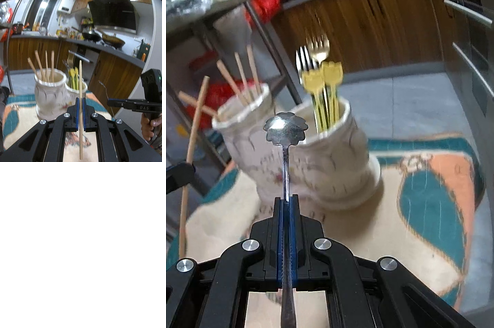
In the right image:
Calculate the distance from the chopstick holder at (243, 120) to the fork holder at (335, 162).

0.10 metres

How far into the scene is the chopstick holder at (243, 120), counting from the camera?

0.20 metres

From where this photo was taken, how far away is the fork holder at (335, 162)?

0.21 metres

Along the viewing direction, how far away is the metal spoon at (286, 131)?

0.13 metres

